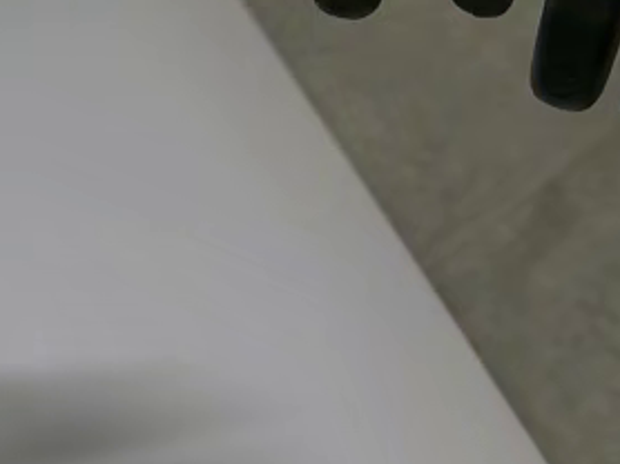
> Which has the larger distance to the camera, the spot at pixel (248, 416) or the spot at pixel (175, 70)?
The spot at pixel (175, 70).
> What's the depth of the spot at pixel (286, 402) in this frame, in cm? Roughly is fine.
Approximately 39 centimeters.
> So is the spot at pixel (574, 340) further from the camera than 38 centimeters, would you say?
Yes.
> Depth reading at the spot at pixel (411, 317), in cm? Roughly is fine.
Approximately 61 centimeters.
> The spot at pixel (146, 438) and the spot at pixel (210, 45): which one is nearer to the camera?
The spot at pixel (146, 438).
